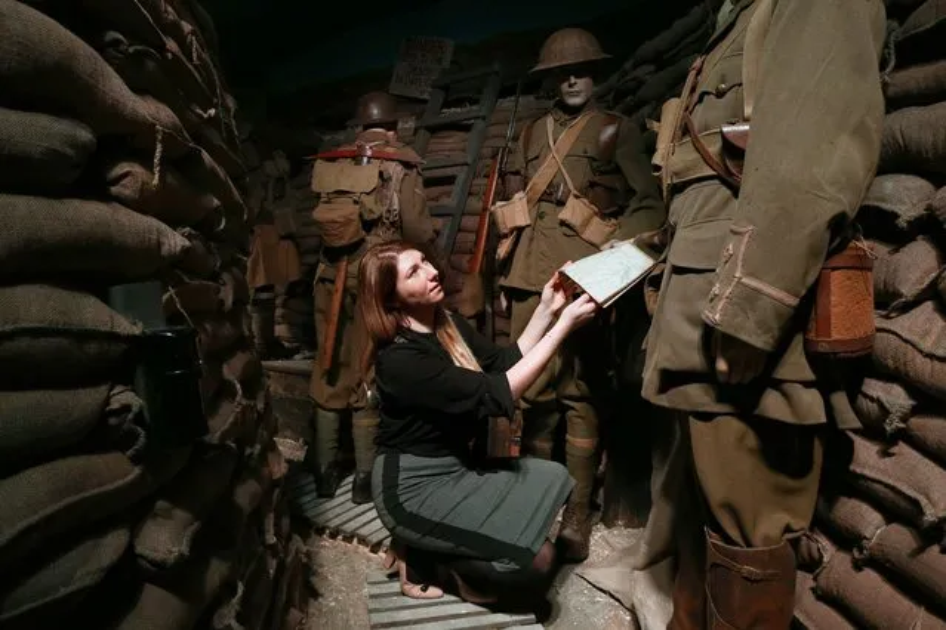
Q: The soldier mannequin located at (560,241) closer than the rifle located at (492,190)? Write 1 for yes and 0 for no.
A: 1
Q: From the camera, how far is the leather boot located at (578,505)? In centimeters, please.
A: approx. 213.1 cm
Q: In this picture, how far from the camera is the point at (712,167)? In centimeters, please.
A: approx. 129.6 cm
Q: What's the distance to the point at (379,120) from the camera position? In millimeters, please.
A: approx. 3136 mm
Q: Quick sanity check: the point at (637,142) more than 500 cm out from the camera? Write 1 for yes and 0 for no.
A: 0
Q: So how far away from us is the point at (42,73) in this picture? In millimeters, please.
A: approx. 925 mm
